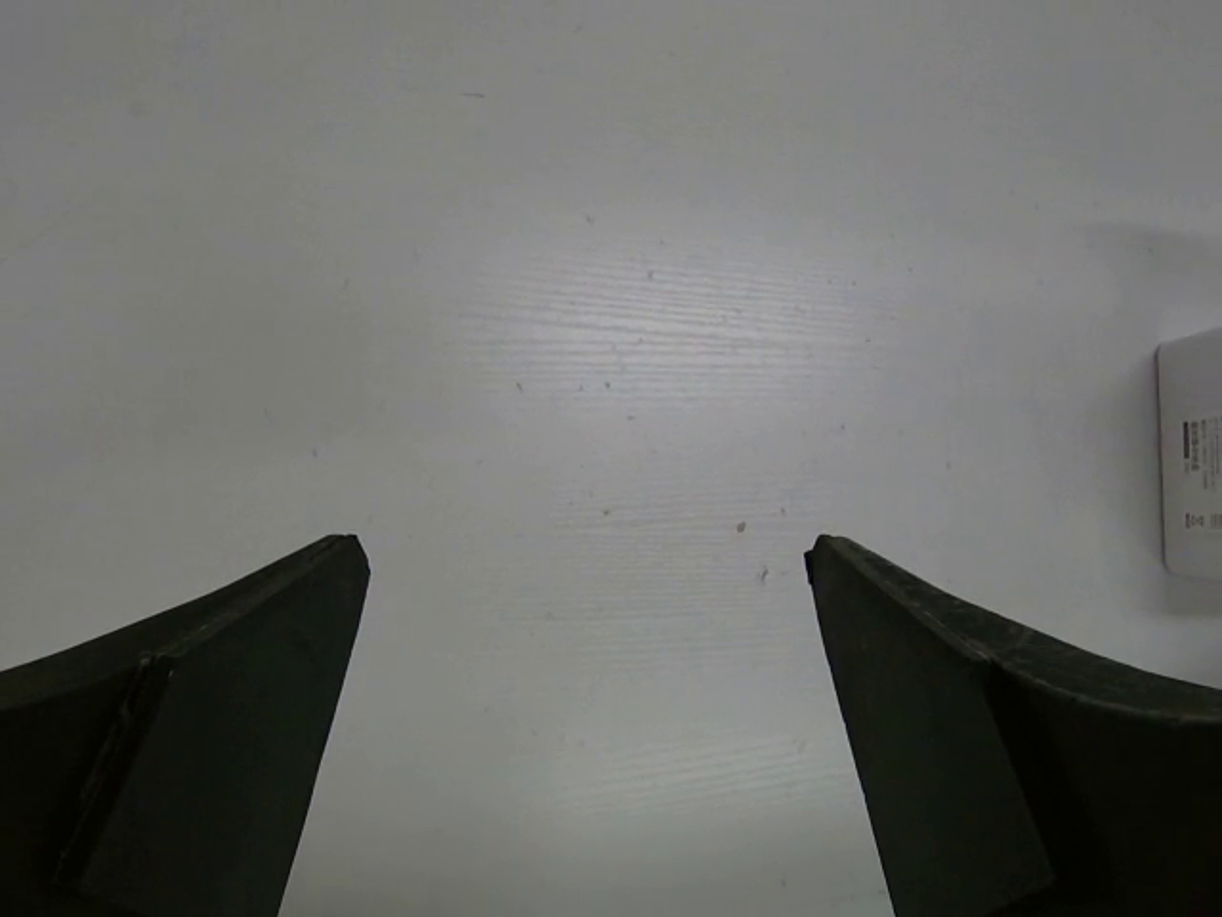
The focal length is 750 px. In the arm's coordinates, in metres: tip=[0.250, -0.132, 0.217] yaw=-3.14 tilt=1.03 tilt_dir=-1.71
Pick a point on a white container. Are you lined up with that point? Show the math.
White container: pixel (1190, 363)
Spot straight below the gripper: (502, 558)
Gap right in the image ≈ 0.394 m
Gap up in the image ≈ 0.111 m
Image right, in the arm's axes = (cos(yaw), sin(yaw)) = (cos(-3.14), sin(-3.14)) = (-1.000, -0.002)
Image up, in the arm's axes = (-sin(yaw), cos(yaw)) = (0.002, -1.000)
Move = gap right * image right + gap up * image up = 0.394 * (-1.000, -0.002) + 0.111 * (0.002, -1.000) = (-0.394, -0.112) m
Target = tip + move = (0.250, -0.132) + (-0.394, -0.112) = (-0.144, -0.244) m
Distance to move = sqrt((-0.394)^2 + (-0.112)^2) = 0.410 m
Lined up (within 0.02 m)? 0.410 >= 0.02, so no
